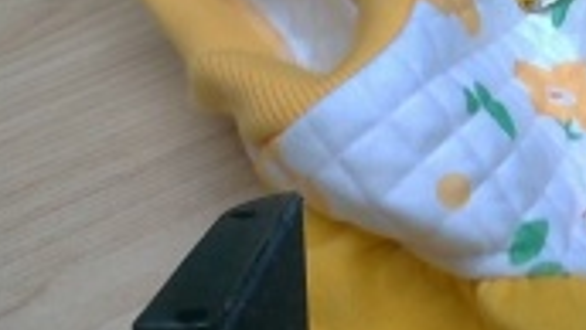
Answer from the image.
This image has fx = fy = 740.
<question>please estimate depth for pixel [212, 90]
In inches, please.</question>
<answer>About 6.2 inches.</answer>
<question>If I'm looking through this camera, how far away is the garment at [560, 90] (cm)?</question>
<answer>About 18.0 centimeters.</answer>
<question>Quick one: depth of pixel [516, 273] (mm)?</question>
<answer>About 131 millimeters.</answer>
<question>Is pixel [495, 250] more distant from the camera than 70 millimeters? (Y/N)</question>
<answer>Y.</answer>
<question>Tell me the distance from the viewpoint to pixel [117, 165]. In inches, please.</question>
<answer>About 7.7 inches.</answer>
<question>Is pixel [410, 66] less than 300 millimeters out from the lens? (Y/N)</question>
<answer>Y.</answer>
